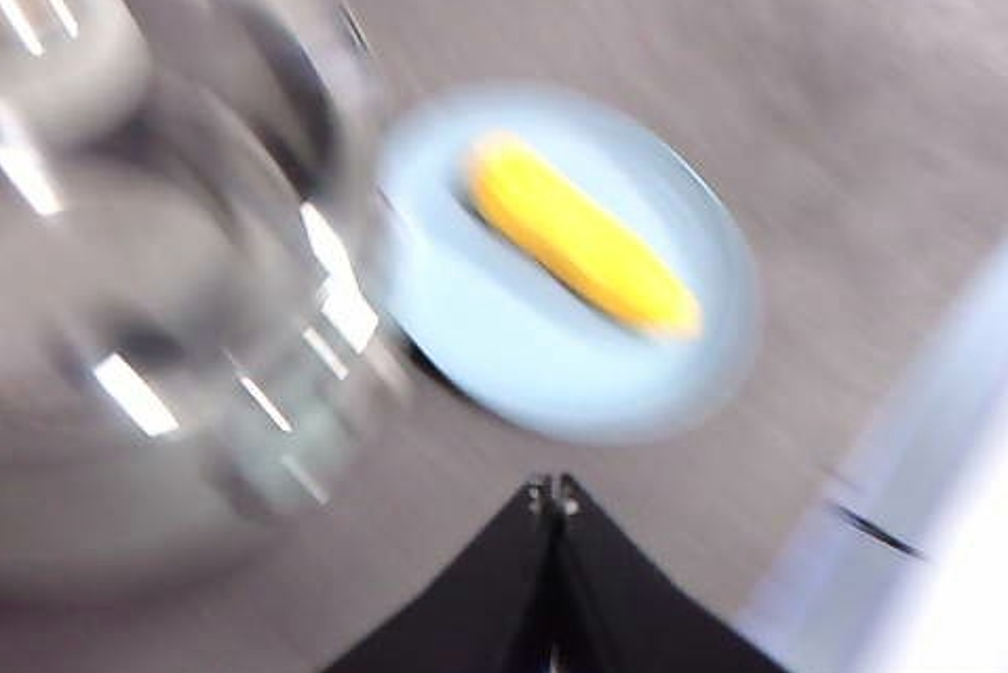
Q1. How long is the corn in actual size? Use inches.
A1. Looks like 6.0 inches.

Q2. Grasp planning: width of the corn? Use inches.
A2. I'd estimate 1.8 inches.

Q3. Let me know the depth of the lid. Use inches.
A3. I'd estimate 17.3 inches.

Q4. what is distance of the corn to the camera
Use inches.
A4. About 19.3 inches.

